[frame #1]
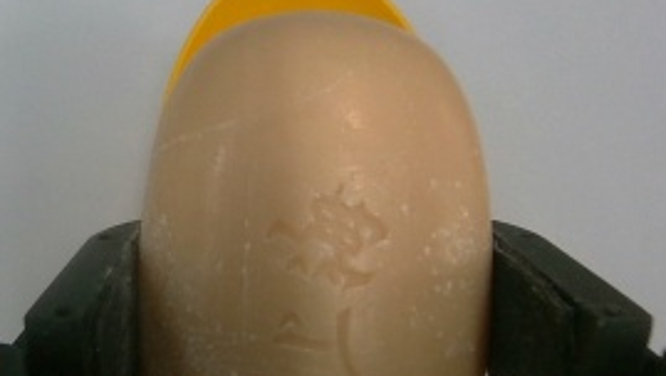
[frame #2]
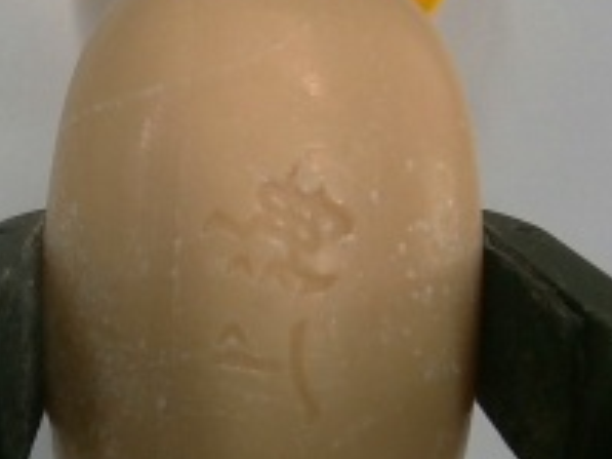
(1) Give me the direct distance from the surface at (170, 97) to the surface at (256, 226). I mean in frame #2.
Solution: I'd say 1.6 centimetres.
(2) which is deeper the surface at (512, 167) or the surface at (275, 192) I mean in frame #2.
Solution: That would be the surface at (512, 167).
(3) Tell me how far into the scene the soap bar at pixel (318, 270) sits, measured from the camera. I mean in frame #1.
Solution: The depth is 6.8 centimetres.
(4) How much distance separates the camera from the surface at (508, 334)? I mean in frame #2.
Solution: 8.3 centimetres from the camera.
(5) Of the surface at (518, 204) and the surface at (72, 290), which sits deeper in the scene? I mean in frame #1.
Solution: The surface at (518, 204) is farther.
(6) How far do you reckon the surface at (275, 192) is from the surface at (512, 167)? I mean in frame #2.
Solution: About 14.5 centimetres.
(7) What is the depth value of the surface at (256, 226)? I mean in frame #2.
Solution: Maybe 6.9 centimetres.
